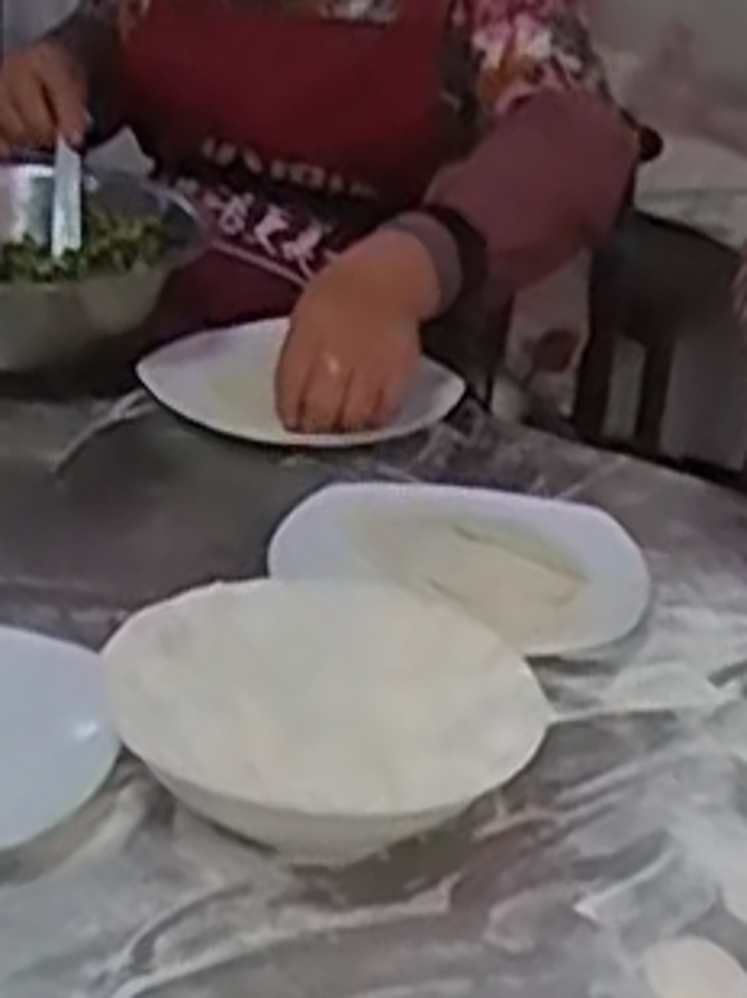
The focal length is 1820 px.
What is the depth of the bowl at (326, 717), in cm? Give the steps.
Endpoints: (106, 706), (549, 723)
Real size ≈ 18.1 cm
Apparent size = √((549 - 106)² + (723 - 706)²) = 443 px
Depth = focal length · real size / apparent size = 1820 · 18.1 / 443 = 74.4 cm
